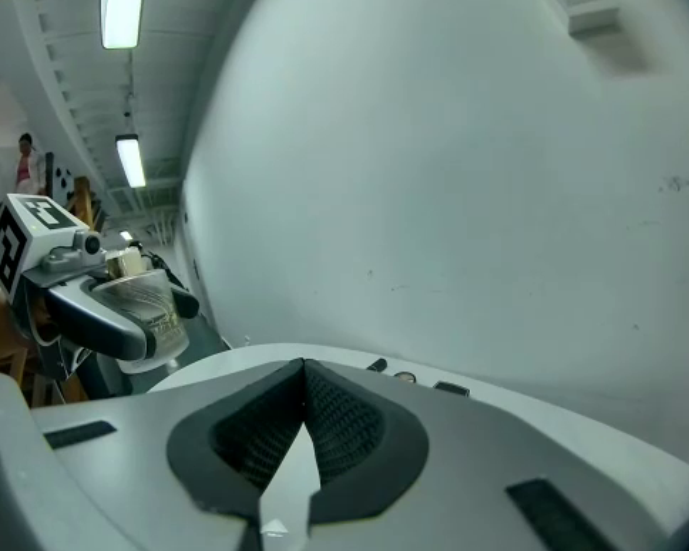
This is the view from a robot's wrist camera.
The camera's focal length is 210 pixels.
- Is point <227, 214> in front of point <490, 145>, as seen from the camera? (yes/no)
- No
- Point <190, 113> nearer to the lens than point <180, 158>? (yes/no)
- Yes
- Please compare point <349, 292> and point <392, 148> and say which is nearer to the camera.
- Point <392, 148>
